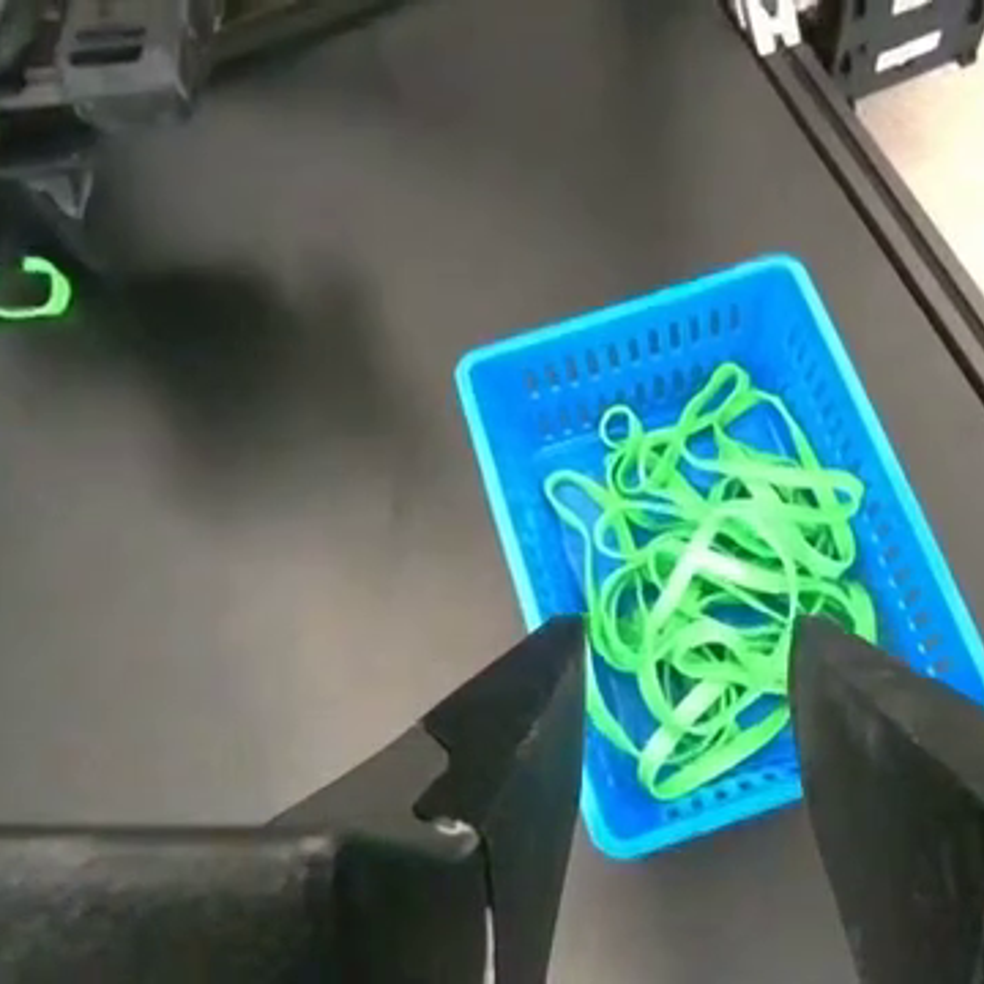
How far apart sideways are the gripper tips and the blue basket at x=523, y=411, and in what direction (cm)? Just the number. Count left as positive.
+4.1

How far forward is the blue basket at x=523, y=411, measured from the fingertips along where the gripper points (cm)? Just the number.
19.8

